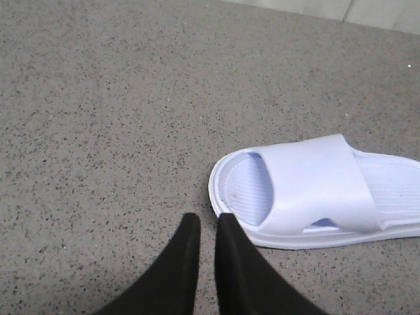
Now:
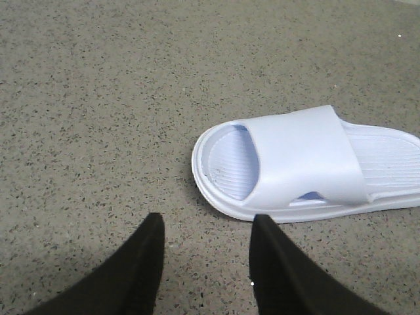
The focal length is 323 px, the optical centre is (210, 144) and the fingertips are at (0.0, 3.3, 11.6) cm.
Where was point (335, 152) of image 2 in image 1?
[346, 180]
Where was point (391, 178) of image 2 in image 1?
[403, 206]
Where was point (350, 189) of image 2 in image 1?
[362, 217]
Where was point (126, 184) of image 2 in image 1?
[146, 208]
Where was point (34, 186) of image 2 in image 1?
[62, 209]
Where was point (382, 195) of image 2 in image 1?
[394, 223]
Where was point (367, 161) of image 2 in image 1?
[378, 189]
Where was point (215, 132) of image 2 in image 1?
[231, 159]
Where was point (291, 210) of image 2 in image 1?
[305, 237]
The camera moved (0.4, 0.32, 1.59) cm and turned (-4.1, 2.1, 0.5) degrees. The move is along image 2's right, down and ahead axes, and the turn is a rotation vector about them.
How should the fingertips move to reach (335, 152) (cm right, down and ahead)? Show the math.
In image 1: (346, 180)
Lens distortion: small
Without the rotation = (346, 180) rotated by (4.1, -2.1, -0.5) degrees = (332, 155)
Shift in x = 332 − 335 = -3 px, too small to triangulate
Depth by eye ≈ 25.1 cm
Right of the camera = (x − centre x) × depth / focal length = (335 − 210) × 25.1 / 323 = 9.7 cm
Down from the camera = (y − centre y) × depth / focal length = (152 − 144) × 25.1 / 323 = 0.6 cm
From the fingertips = (right, down, depth) − fingertips = (9.7, 0.6, 25.1) − (0.0, 3.3, 11.6) = (9.7, -2.7, 13.5) cm
Would closing now pinch that exact spot? no
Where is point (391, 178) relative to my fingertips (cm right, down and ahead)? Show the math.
In image 1: (403, 206)
Lens distortion: small
Without the rotation = (403, 206) rotated by (4.1, -2.1, -0.5) degrees = (386, 180)
Shift in x = 386 − 391 = -5 px, too small to triangulate
Depth by eye ≈ 28.6 cm
Right of the camera ≈ 15.8 cm
Down from the camera ≈ 3.0 cm
From the fingertips = (right, down, depth) − fingertips = (15.8, 3.0, 28.6) − (0.0, 3.3, 11.6) = (15.8, -0.3, 17.0) cm
Would closing now pinch that exact spot? no
